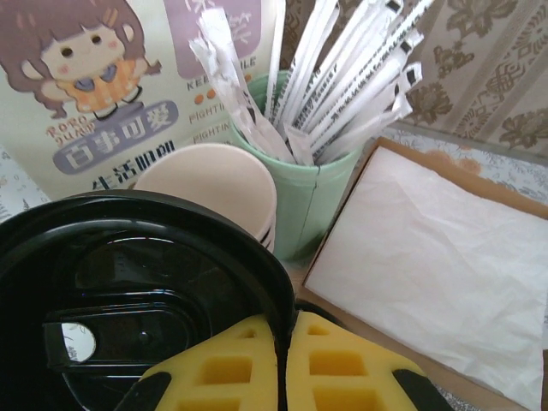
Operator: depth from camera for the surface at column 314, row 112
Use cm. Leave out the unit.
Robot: 27.6
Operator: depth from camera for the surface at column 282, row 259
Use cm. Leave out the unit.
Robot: 34.8
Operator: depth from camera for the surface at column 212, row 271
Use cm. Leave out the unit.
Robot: 10.1
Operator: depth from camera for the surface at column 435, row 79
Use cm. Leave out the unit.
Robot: 44.0
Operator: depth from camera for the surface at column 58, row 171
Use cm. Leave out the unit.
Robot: 22.5
